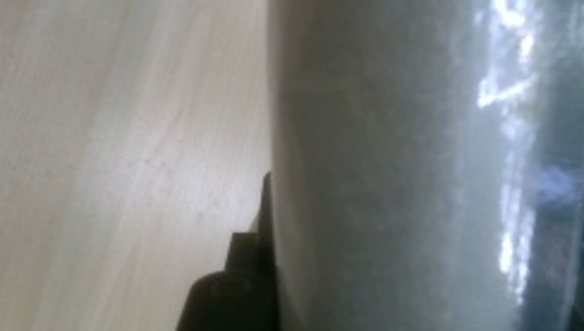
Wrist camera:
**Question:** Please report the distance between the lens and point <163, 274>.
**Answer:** 35.6 cm.

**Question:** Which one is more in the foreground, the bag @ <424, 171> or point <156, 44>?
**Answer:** The bag @ <424, 171>.

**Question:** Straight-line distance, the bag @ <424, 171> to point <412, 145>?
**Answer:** 0.3 cm.

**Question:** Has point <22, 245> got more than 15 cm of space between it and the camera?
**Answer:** Yep.

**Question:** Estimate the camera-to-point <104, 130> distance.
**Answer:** 26.8 cm.

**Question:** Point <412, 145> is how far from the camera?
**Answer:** 5.7 cm.

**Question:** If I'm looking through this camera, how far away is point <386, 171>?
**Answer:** 5.8 cm.

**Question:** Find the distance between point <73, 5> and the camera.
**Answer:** 23.1 cm.

